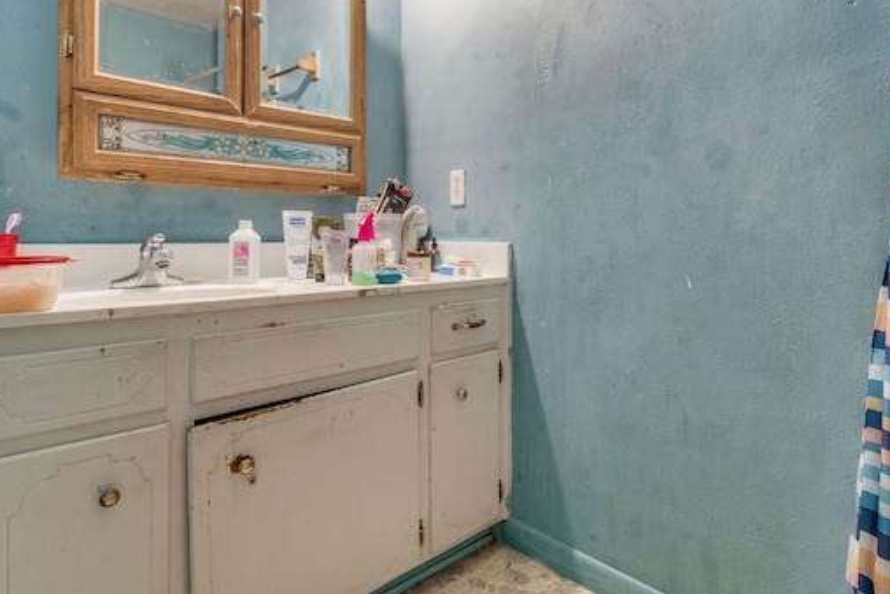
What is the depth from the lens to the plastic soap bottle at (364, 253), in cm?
129.8
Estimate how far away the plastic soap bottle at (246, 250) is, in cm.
134.0
